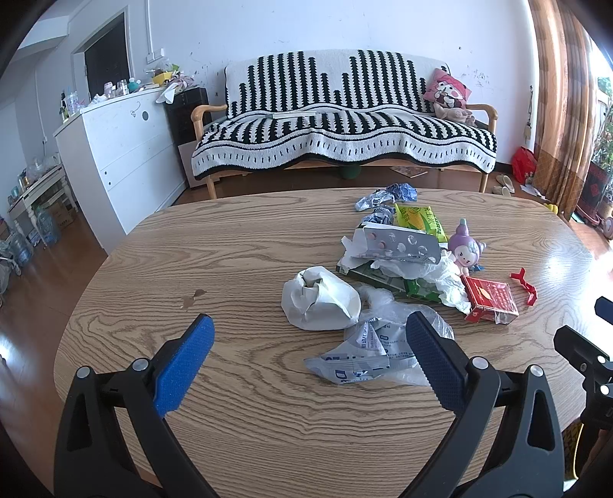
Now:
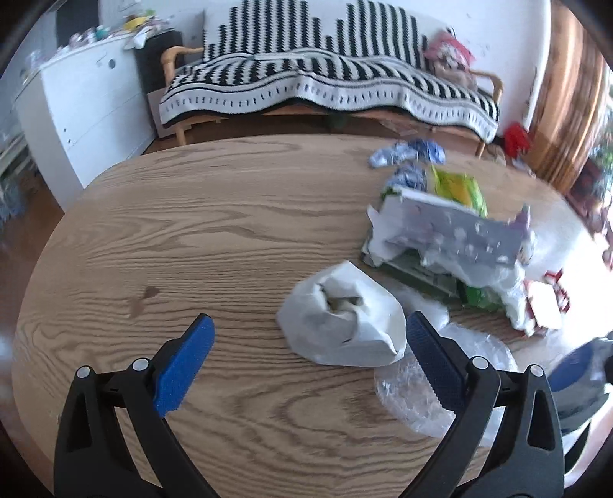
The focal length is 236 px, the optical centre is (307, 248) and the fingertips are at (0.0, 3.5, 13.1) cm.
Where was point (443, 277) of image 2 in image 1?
[396, 280]
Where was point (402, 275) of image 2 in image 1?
[364, 278]
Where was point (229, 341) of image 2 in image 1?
[249, 318]
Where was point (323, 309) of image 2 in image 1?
[301, 286]
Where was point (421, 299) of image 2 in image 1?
[372, 289]
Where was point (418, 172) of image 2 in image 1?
[388, 210]
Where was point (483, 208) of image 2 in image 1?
[438, 230]
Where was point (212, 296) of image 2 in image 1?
[241, 294]
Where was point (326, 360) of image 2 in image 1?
[308, 326]
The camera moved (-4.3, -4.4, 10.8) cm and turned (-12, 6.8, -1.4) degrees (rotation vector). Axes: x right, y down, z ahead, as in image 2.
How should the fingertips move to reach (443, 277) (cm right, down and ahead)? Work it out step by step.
Same point in image 1: (396, 280)
Lens distortion: too large to triangulate
Depth by eye ≈ 17.8 cm
Right of the camera ≈ 11.7 cm
Down from the camera ≈ 2.6 cm
From the fingertips = (right, down, depth) - fingertips = (11.7, 2.6, 17.8) - (0.0, 3.5, 13.1) = (11.7, -0.9, 4.7) cm
Between the fingers? no
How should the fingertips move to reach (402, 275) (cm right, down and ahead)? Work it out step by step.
Same point in image 1: (364, 278)
Lens distortion: small
With the camera's turn undone = (364, 278) rotated by (12, -6.8, 1.4) degrees = (335, 229)
Disparity in x = 335 - 402 = -67 px
Pixels from centre = 335 - 307 = 28 px
Depth = (focal length * move right - pixels from centre * move ahead) / disparity = (236 * (-4.3) - 28 * 10.8) / (-67) = (-1014.8 - 302.4) / (-67) = -1317.2 / (-67) = 19.7 cm
Right of the camera ≈ 8.4 cm
Down from the camera ≈ 2.4 cm
From the fingertips = (right, down, depth) - fingertips = (8.4, 2.4, 19.7) - (0.0, 3.5, 13.1) = (8.4, -1.1, 6.6) cm
Between the fingers? no
